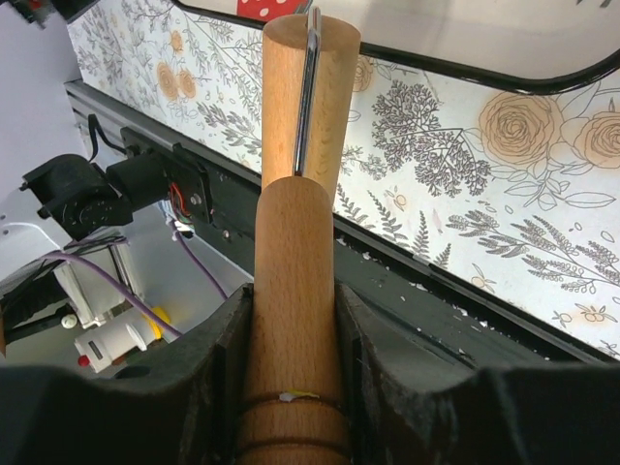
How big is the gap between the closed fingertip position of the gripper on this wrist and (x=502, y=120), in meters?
0.148

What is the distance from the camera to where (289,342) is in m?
0.111

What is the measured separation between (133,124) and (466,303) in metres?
0.467

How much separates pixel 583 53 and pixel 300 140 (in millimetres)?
128

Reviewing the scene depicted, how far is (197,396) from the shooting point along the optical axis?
0.062 m

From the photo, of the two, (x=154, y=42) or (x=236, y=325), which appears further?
(x=154, y=42)

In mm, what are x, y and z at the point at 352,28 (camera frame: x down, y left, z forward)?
(-84, -17, 173)

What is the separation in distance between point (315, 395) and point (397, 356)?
3.1cm

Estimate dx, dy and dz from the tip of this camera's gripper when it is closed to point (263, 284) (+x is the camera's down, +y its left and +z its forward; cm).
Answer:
(-0.4, 0.8, -2.2)

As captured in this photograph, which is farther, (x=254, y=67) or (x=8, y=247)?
(x=8, y=247)

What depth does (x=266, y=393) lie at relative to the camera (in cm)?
10.3

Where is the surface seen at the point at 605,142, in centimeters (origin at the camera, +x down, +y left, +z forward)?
(-4.0, -13.3, 19.2)

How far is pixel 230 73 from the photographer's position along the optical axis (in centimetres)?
36.0

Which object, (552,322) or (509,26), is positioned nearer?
(509,26)

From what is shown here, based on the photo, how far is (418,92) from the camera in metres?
0.244

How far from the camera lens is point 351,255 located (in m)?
0.352

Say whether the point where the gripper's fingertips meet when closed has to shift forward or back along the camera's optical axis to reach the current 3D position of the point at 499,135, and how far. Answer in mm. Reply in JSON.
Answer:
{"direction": "forward", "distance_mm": 75}

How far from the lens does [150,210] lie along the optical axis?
65.8cm

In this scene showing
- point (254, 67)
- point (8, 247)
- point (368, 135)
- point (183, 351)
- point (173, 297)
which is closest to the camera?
point (183, 351)

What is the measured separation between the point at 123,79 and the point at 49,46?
0.238 metres

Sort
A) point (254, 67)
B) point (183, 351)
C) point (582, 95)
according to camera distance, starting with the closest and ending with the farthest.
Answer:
1. point (183, 351)
2. point (582, 95)
3. point (254, 67)

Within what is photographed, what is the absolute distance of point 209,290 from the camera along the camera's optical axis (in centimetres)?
62.5

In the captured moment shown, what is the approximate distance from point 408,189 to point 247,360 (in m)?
0.198

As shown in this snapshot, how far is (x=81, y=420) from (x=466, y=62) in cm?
23.4

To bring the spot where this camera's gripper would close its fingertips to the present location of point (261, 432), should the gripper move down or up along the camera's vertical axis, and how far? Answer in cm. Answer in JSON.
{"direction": "down", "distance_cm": 2.6}

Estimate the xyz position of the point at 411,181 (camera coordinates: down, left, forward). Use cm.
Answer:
(-3.3, -6.6, 27.7)

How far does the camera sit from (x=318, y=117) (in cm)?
17.9
